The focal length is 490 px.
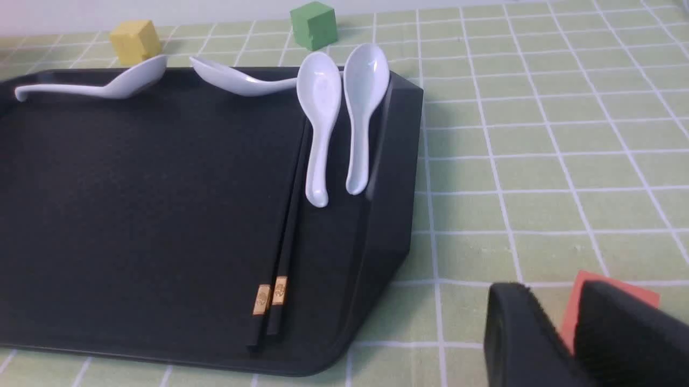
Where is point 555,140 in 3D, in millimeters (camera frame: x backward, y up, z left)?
(-375, 47, -153)

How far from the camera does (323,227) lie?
1.066ft

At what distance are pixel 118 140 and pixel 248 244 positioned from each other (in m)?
0.188

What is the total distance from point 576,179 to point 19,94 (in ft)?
1.660

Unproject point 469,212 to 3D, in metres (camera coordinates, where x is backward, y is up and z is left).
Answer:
(-0.328, -0.007, -0.077)

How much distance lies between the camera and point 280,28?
0.569 meters

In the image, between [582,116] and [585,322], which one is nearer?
[585,322]

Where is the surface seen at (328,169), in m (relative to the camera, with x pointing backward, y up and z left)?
(-0.370, 0.025, 0.020)

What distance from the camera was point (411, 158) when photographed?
0.337 m

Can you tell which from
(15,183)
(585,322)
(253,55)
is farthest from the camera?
(253,55)

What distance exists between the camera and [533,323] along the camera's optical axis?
0.291 feet

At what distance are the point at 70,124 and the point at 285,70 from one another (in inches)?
7.94

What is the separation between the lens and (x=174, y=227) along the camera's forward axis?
338 millimetres

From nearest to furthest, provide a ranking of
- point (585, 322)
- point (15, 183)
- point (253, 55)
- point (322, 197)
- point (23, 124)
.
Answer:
1. point (585, 322)
2. point (322, 197)
3. point (15, 183)
4. point (23, 124)
5. point (253, 55)

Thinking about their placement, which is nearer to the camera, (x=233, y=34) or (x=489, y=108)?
(x=489, y=108)

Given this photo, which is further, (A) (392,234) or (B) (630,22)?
(B) (630,22)

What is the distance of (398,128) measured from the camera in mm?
362

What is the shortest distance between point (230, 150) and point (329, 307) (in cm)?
17.9

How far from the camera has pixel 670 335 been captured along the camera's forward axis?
84 millimetres

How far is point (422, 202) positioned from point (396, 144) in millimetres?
46

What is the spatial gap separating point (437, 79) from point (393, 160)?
15.8 cm

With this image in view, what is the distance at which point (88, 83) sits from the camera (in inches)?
19.26

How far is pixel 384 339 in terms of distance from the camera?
263 mm
